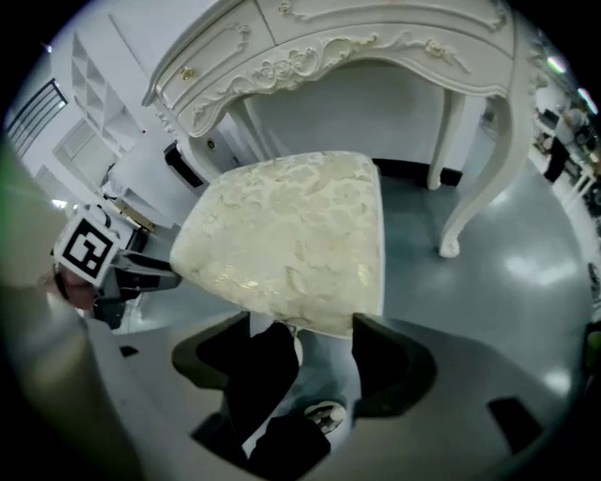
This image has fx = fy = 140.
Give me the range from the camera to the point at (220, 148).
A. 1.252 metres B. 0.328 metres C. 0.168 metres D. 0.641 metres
D.
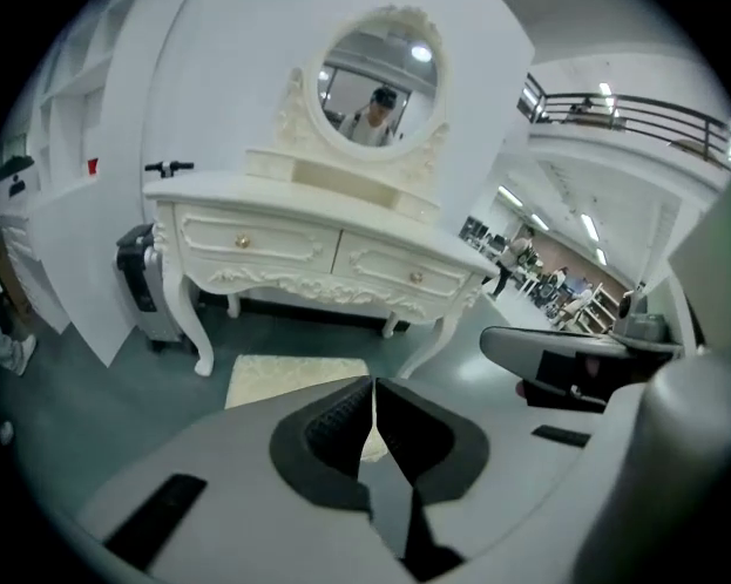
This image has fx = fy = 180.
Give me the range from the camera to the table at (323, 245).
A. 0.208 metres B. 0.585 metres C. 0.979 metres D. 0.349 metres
D.
